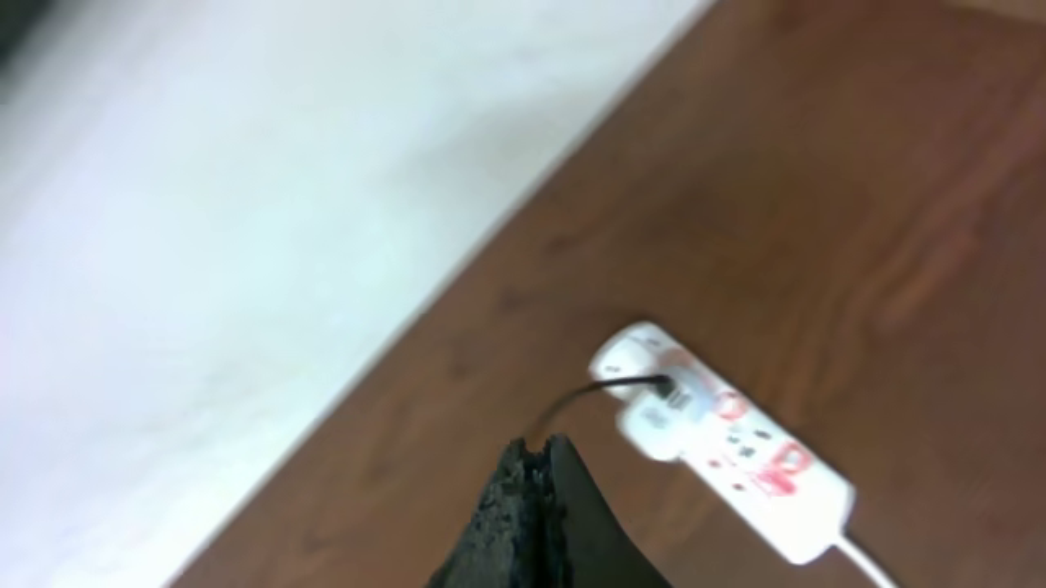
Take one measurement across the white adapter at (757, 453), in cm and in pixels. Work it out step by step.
Real size: about 6.8 cm
Opposite edges: (722, 497), (779, 426)
Apparent size = sqrt((779 - 722)^2 + (497 - 426)^2) = 91 px
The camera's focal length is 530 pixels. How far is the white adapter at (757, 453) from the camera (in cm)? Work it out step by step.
Depth = focal length * real size / apparent size = 530 * 6.8 / 91 = 39.6 cm
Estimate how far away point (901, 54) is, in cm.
48.5
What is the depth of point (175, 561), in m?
0.618
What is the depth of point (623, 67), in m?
0.567
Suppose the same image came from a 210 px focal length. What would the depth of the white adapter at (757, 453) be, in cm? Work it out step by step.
Depth = focal length * real size / apparent size = 210 * 6.8 / 91 = 15.7 cm
